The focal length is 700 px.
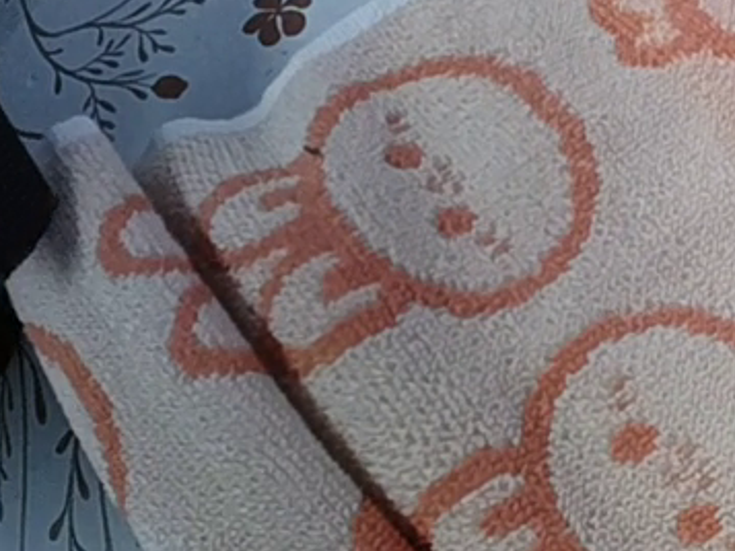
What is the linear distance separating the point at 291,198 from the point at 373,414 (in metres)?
0.04

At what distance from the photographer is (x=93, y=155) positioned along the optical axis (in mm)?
123

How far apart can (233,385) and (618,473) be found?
2.24 inches

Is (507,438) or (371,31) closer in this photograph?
(507,438)

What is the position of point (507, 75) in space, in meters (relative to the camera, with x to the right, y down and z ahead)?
(0.023, -0.035, 0.116)

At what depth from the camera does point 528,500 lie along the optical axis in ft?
0.30

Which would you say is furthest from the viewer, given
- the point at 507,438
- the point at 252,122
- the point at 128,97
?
the point at 128,97

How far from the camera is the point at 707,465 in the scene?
85mm

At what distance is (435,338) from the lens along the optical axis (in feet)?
0.34

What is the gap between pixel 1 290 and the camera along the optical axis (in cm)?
14.2

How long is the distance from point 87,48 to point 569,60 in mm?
123

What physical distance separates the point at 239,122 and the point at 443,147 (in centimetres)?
3.9

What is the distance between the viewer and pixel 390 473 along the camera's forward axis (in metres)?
0.10

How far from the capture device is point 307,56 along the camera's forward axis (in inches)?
5.12

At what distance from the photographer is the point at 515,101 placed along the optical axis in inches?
4.48

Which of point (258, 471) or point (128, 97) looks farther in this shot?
point (128, 97)

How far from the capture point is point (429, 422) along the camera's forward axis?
0.319 feet

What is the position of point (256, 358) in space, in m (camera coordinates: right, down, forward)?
(-0.017, 0.012, 0.104)

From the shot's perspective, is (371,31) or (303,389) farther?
(371,31)

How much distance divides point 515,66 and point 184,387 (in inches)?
2.99

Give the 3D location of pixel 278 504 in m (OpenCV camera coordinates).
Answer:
(-0.013, 0.032, 0.095)

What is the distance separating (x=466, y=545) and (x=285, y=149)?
7.2 centimetres

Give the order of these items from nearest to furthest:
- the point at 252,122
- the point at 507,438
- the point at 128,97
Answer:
the point at 507,438
the point at 252,122
the point at 128,97
